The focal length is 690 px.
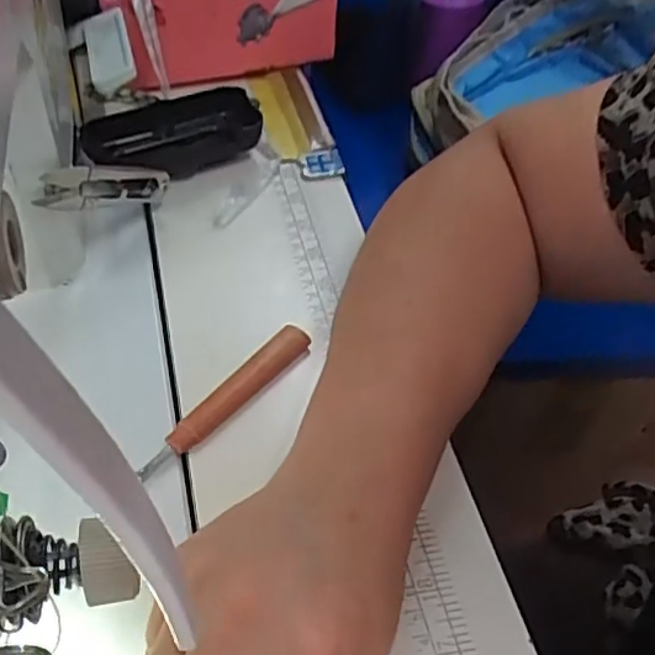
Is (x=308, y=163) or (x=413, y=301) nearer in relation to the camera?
(x=413, y=301)

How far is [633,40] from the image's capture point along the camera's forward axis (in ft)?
2.357

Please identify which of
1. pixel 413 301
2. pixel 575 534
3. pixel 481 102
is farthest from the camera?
pixel 481 102

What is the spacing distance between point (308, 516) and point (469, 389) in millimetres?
113

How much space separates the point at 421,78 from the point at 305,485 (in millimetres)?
644

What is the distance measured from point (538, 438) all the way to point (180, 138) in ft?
1.346

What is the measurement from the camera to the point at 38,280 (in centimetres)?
36.3

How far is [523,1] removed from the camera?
0.725 m

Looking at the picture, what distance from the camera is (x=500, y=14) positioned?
0.734m

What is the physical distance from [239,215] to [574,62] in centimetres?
42.1

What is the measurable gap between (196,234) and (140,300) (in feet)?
0.165

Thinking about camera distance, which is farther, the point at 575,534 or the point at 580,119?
the point at 575,534

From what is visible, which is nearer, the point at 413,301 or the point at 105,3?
the point at 413,301

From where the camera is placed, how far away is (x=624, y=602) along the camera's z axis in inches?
16.14

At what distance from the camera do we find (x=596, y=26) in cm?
69.4

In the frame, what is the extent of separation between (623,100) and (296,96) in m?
0.309

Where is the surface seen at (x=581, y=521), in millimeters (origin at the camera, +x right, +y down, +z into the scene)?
(165, 128, 468)

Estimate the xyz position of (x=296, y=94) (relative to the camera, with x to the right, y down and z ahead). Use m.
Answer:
(-0.028, -0.177, 0.575)

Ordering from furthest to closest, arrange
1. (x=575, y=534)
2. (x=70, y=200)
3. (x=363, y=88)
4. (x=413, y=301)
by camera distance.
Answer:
(x=363, y=88), (x=575, y=534), (x=70, y=200), (x=413, y=301)

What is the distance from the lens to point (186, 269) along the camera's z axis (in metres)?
0.390

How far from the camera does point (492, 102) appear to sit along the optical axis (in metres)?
0.693

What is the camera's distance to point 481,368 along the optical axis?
1.026ft

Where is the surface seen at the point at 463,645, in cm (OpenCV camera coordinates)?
(5.2, 12.2, 26.1)
